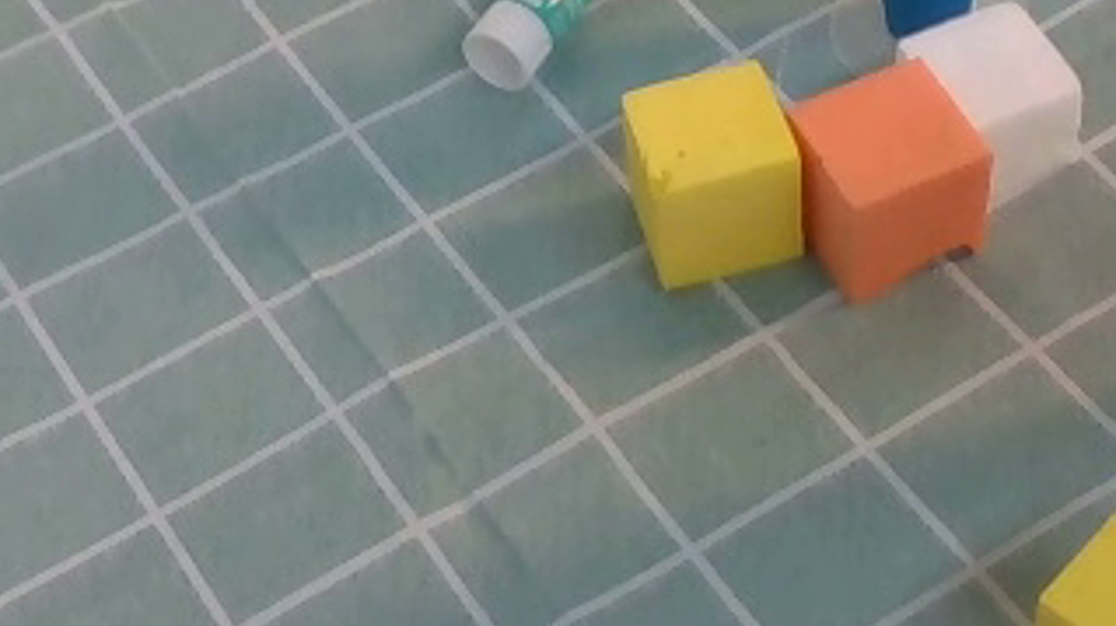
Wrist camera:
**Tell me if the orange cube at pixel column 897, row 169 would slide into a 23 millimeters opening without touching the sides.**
no

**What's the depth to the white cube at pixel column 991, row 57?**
about 511 millimeters

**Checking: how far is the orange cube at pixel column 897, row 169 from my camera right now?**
about 485 millimeters

